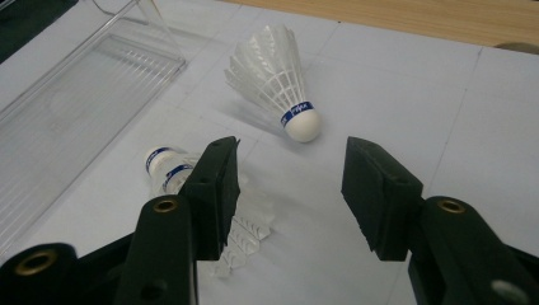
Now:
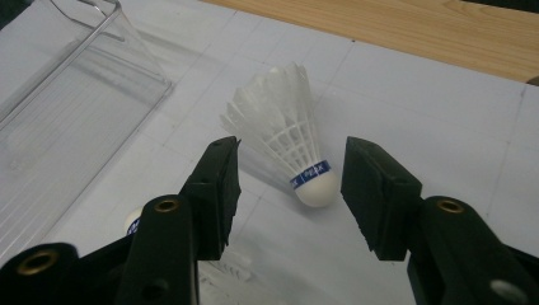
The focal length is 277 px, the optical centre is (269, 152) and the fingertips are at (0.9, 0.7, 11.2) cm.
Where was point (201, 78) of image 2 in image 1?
[210, 56]
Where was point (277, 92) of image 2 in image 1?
[269, 45]
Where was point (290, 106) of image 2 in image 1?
[280, 56]
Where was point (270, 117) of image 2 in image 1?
[263, 66]
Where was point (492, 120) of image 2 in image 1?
[454, 73]
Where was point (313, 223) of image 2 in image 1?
[302, 157]
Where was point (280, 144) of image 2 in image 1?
[271, 87]
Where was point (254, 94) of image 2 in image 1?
[251, 48]
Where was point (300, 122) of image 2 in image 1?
[288, 70]
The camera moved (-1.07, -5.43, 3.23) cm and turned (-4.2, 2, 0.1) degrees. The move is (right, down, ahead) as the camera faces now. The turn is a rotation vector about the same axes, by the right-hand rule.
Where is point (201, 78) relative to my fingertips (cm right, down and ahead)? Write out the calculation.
In image 1: (210, 56)
Lens distortion: small
Corrected for the turn = (210, 56) rotated by (4.2, -2, -0.1) degrees = (198, 32)
Parallax in y = 32 - 78 = -46 px
Pixels from centre = 32 - 152 = -120 px
Depth = (focal length · move down - pixels from centre · move ahead) / parallax = (277 · (-5.43) - (-120) · 3.23) / (-46) = (-1504.11 - (-387.6)) / (-46) = -1116.51 / (-46) = 24.3 cm
Right of the camera = (x - centre x) · depth / focal length = (201 - 269) · 24.3 / 277 = -6.0 cm
Down from the camera = (y - centre y) · depth / focal length = (78 - 152) · 24.3 / 277 = -6.5 cm
Offset = (right, down, depth) - fingertips = (-6.0, -6.5, 24.3) - (0.9, 0.7, 11.2) = (-6.9, -7.2, 13.1) cm
Is that point where the fingertips would close? no
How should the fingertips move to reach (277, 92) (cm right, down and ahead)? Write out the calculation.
In image 1: (269, 45)
Lens distortion: small
Corrected for the turn = (269, 45) rotated by (4.2, -2, -0.1) degrees = (259, 21)
Parallax in y = 21 - 92 = -71 px
Pixels from centre = 21 - 152 = -131 px
Depth = (focal length · move down - pixels from centre · move ahead) / parallax = (277 · (-5.43) - (-131) · 3.23) / (-71) = (-1504.11 - (-423.13)) / (-71) = -1080.98 / (-71) = 15.2 cm
Right of the camera = (x - centre x) · depth / focal length = (277 - 269) · 15.2 / 277 = 0.4 cm
Down from the camera = (y - centre y) · depth / focal length = (92 - 152) · 15.2 / 277 = -3.3 cm
Offset = (right, down, depth) - fingertips = (0.4, -3.3, 15.2) - (0.9, 0.7, 11.2) = (-0.5, -4.0, 4.0) cm
Is that point where the fingertips would close? no
